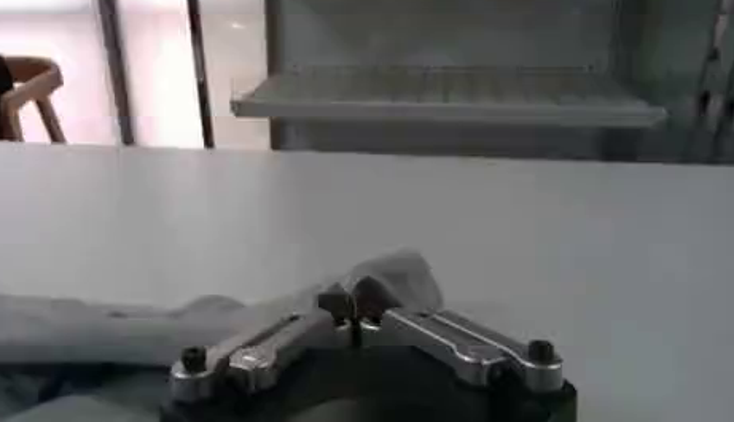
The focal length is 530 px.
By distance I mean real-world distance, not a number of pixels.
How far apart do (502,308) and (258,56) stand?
1.549 metres

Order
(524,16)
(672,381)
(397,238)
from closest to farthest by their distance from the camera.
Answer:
(672,381)
(397,238)
(524,16)

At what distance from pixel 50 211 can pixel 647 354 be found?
496mm

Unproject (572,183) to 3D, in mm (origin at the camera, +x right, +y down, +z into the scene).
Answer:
(203, -27, 534)

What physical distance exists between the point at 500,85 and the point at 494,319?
1.020m

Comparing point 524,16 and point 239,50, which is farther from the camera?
point 239,50

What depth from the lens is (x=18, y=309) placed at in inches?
12.74

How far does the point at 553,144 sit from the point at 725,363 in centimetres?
122.6

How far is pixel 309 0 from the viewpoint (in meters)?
1.430

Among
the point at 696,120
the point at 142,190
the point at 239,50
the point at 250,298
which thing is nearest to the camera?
the point at 250,298

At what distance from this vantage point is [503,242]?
1.376 ft

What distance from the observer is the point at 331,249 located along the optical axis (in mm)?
412

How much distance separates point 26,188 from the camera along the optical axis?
0.536 meters

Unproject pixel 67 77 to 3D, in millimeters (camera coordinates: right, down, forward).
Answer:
(-1153, -513, 1935)

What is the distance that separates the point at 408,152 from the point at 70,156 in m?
1.020

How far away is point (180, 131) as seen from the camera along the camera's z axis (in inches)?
75.14

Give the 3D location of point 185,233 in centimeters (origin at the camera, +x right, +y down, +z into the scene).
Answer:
(-15.4, 1.9, 43.7)

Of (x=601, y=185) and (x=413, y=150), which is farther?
(x=413, y=150)

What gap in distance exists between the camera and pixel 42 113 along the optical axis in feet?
5.165

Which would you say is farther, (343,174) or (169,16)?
(169,16)

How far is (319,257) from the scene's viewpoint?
1.317ft

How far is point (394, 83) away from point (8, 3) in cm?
159.0

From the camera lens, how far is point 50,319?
0.308m
